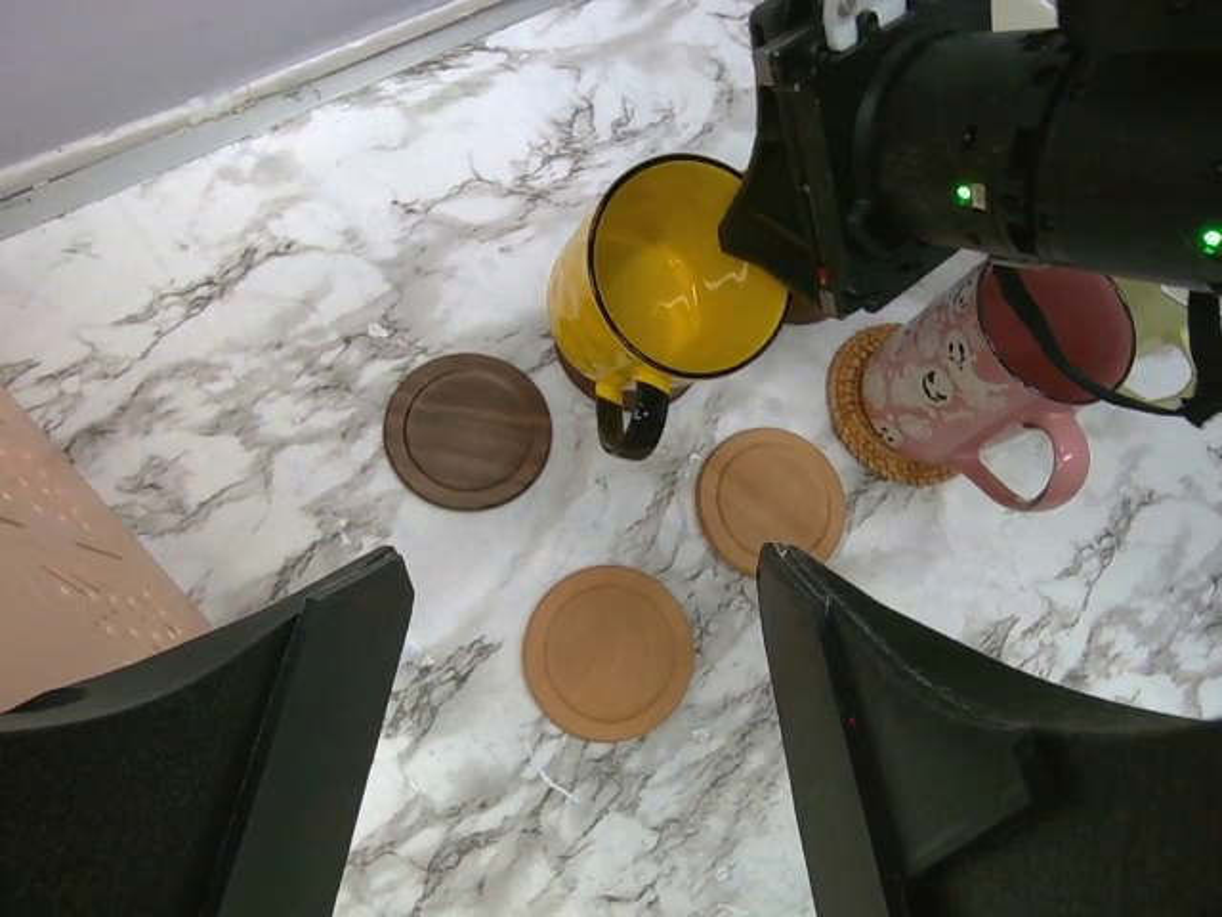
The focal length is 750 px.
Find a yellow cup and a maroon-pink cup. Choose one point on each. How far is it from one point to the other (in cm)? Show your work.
Yellow cup: pixel (655, 310), depth ≈ 33.9 cm
Maroon-pink cup: pixel (965, 377), depth ≈ 36.5 cm
Difference in the image plane ≈ 15.5 cm
Depth difference = 36.5 - 33.9 = 2.6 cm
Straight-line distance = √(difference in the image plane² + depth difference²) = √(15.5² + 2.6²) = 15.7 cm
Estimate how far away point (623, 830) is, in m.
0.375
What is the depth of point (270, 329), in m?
0.408
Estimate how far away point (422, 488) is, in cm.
39.5
